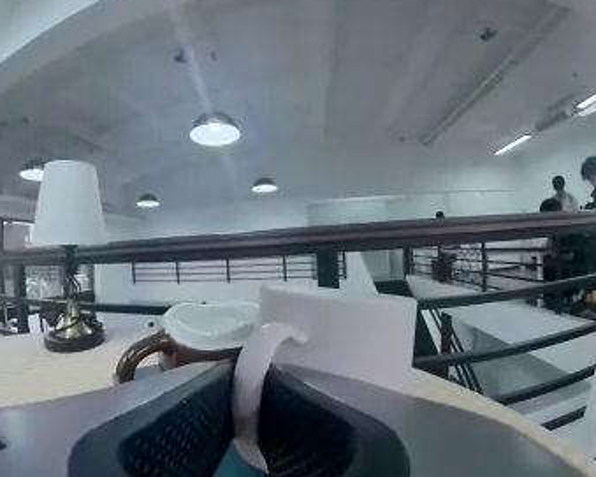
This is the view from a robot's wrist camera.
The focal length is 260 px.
the camera and pixel <487, 189> more than 3 metres apart? yes
I want the one farther from the camera, pixel <412, 198> or pixel <449, 41>. Tell me briefly. Between pixel <412, 198> and pixel <449, 41>, the one lying at greater depth is pixel <412, 198>.
Estimate the camera's range to pixel <428, 189>. Use m. Tell me briefly. In camera coordinates, pixel <428, 189> has a depth of 6.29 metres.
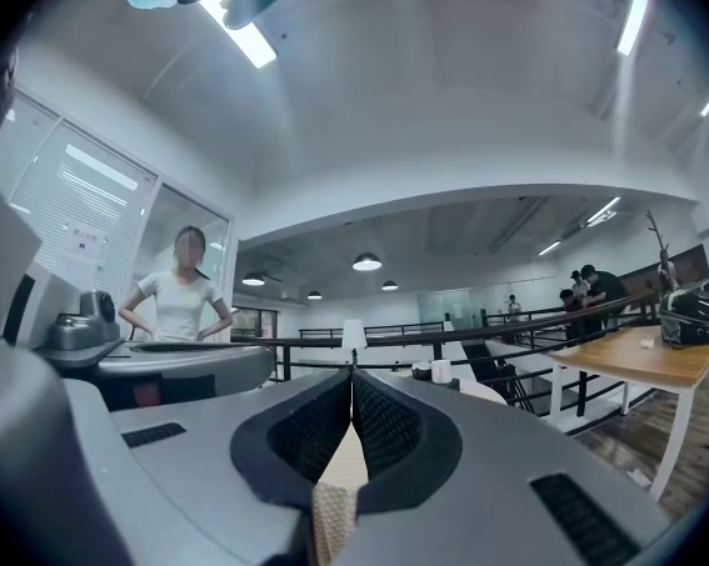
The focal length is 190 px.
the camera and pixel <440, 143> more than 4 metres apart? no
I want the one farther from the camera, pixel <419, 349> or pixel <485, 183>. Tell me briefly. Between pixel <419, 349> and pixel <485, 183>, the one lying at greater depth is pixel <419, 349>.
Estimate the camera's range to pixel <479, 189>. Use m. Tell me briefly. In camera coordinates, pixel <479, 189> has a depth of 1.34 metres.
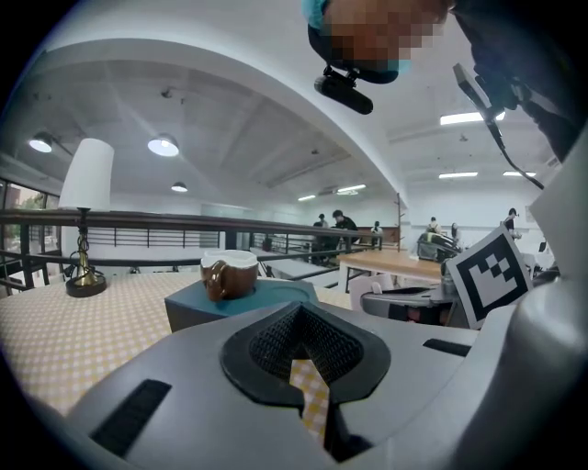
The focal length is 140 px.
the camera and pixel <385, 126> more than 5.9 metres apart? no
I want the one farther from the camera, pixel <214, 296> or pixel <401, 202>. Tell me briefly. Between pixel <214, 296> and pixel <401, 202>, the one lying at greater depth is pixel <401, 202>.
Estimate the camera's range to pixel <370, 125>. Use m. Tell me briefly. In camera coordinates, pixel <370, 125> has a depth of 2.06 metres.
